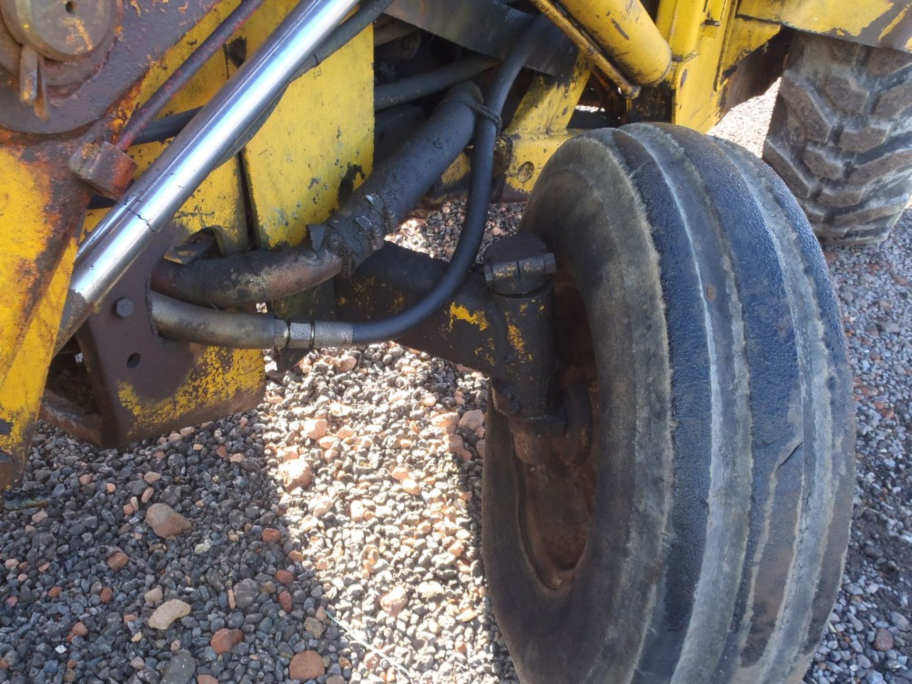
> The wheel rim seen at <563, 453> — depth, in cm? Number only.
159.4
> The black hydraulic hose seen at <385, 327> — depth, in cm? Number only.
148.5
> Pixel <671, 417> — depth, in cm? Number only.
124.4
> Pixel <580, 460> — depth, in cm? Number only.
157.3
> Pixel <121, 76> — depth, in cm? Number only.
106.8
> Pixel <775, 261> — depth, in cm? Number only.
127.6
